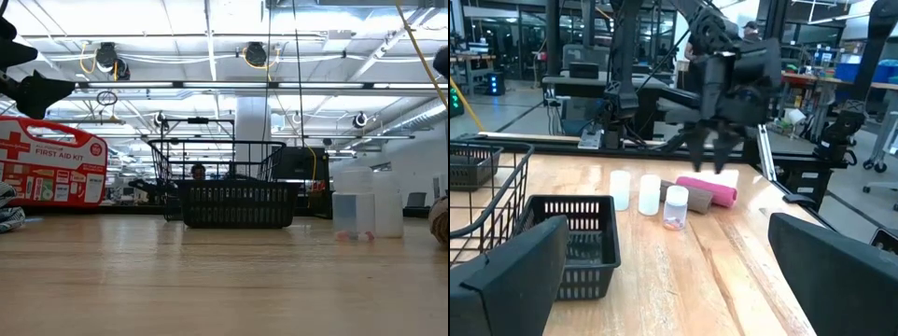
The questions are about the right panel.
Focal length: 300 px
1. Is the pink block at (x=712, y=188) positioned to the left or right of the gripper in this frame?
Right
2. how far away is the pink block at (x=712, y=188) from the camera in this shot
Around 53.7cm
